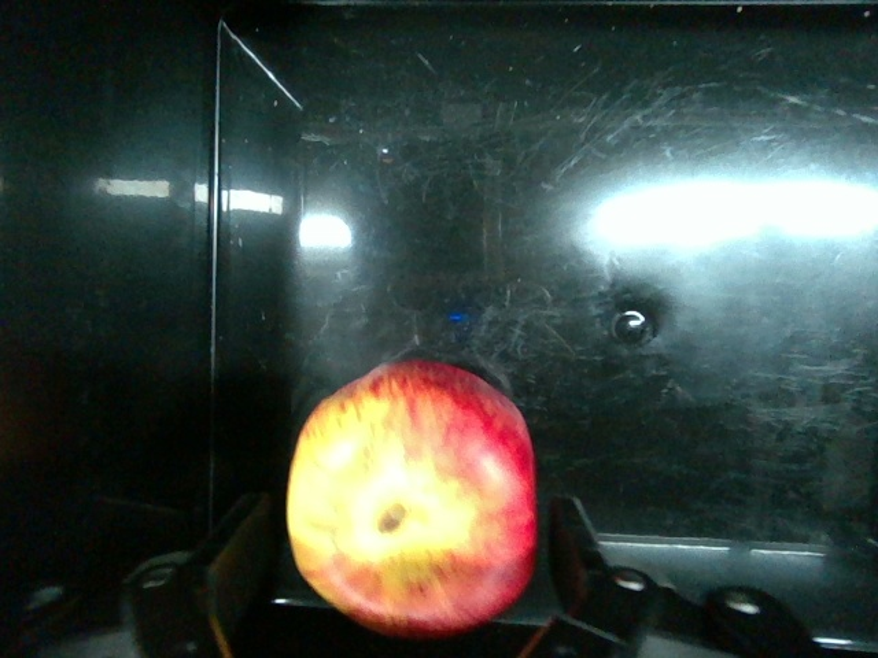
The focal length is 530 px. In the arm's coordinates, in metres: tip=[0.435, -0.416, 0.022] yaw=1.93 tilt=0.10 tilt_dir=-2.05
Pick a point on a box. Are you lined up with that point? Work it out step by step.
Box: at (686, 343)
Where the gripper would land: (410, 535)
Gap right in the image ≈ 0.092 m
Gap up in the image ≈ 0.057 m
Image right, in the arm's axes = (cos(yaw), sin(yaw)) = (cos(1.93), sin(1.93)) = (-0.352, 0.936)
Image up, in the arm's axes = (-sin(yaw), cos(yaw)) = (-0.936, -0.352)
Move = gap right × image right + gap up × image up = 0.092 × (-0.352, 0.936) + 0.057 × (-0.936, -0.352) = (-0.086, 0.066) m
New position = tip + move = (0.435, -0.416) + (-0.086, 0.066) = (0.349, -0.350) m
Distance to move = √((-0.086)² + 0.066²) = 0.108 m
Lined up (within 0.02 m)? 0.108 ≥ 0.02, so no
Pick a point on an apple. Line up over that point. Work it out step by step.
Apple: at (412, 495)
Where the gripper would land: (410, 535)
Gap right in the image ≈ 0.007 m
Gap up in the image ≈ 0.026 m
Image right, in the arm's axes = (cos(yaw), sin(yaw)) = (cos(1.93), sin(1.93)) = (-0.352, 0.936)
Image up, in the arm's axes = (-sin(yaw), cos(yaw)) = (-0.936, -0.352)
Move = gap right × image right + gap up × image up = 0.007 × (-0.352, 0.936) + 0.026 × (-0.936, -0.352) = (-0.027, -0.003) m
New position = tip + move = (0.435, -0.416) + (-0.027, -0.003) = (0.408, -0.419) m
Distance to move = √((-0.027)² + (-0.003)²) = 0.027 m
Already lined up (within 0.02 m)? 0.027 ≥ 0.02, so no
